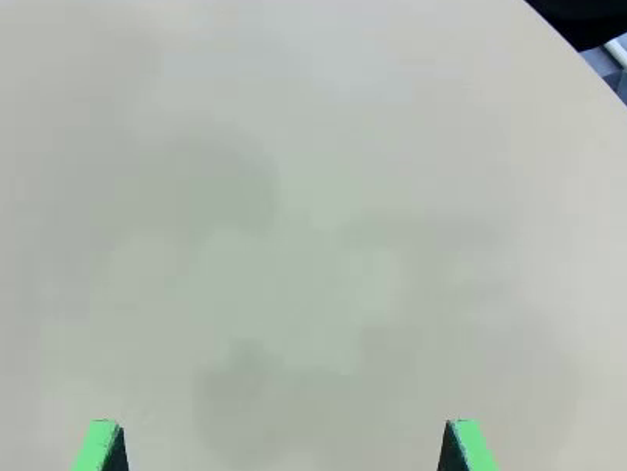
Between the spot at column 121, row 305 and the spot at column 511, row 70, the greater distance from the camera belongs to the spot at column 511, row 70.
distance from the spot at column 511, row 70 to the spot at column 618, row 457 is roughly 10.0 in
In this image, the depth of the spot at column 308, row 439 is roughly 10.1 in.
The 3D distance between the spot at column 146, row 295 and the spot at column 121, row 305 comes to 0.5 in.
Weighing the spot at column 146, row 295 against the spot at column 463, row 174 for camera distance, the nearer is the spot at column 146, row 295.
